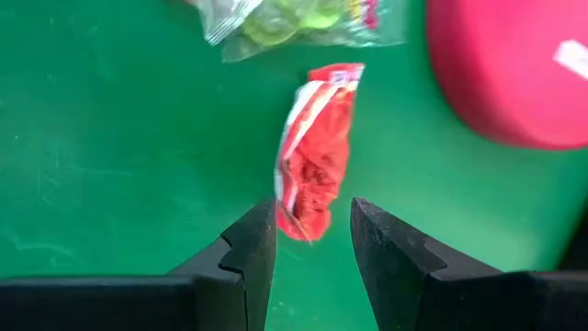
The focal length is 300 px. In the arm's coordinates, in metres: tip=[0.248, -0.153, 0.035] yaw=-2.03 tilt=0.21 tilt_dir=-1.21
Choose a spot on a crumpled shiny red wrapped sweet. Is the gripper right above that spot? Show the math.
Crumpled shiny red wrapped sweet: pixel (316, 161)
Going straight down, the gripper lands at: (310, 197)
Gap right in the picture ≈ 0.002 m
Gap up in the picture ≈ 0.016 m
Picture right, in the arm's axes = (cos(yaw), sin(yaw)) = (cos(-2.03), sin(-2.03)) = (-0.443, -0.896)
Picture up, in the arm's axes = (-sin(yaw), cos(yaw)) = (0.896, -0.443)
Move = gap right · picture right + gap up · picture up = 0.002 · (-0.443, -0.896) + 0.016 · (0.896, -0.443) = (0.013, -0.009) m
New position = tip + move = (0.248, -0.153) + (0.013, -0.009) = (0.261, -0.162) m
Length of the move = √(0.013² + (-0.009)²) = 0.016 m
Lined up (within 0.02 m)? 0.016 < 0.02, so yes
